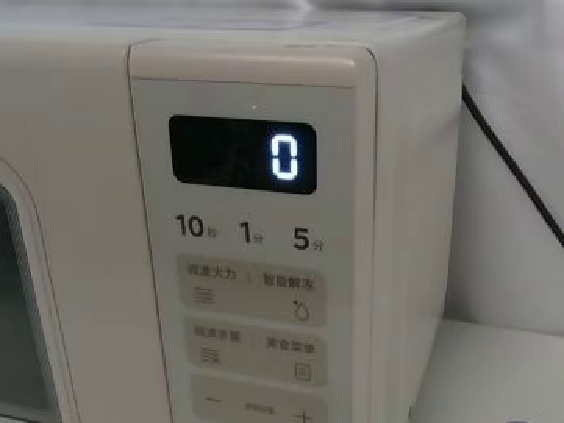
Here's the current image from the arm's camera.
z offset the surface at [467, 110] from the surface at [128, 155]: 234 millimetres
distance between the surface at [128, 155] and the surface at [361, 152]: 85 millimetres
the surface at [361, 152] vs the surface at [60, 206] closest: the surface at [361, 152]
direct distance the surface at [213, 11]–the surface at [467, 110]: 212 millimetres
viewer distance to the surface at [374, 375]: 235 millimetres
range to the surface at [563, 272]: 476 millimetres
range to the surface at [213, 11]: 499 millimetres
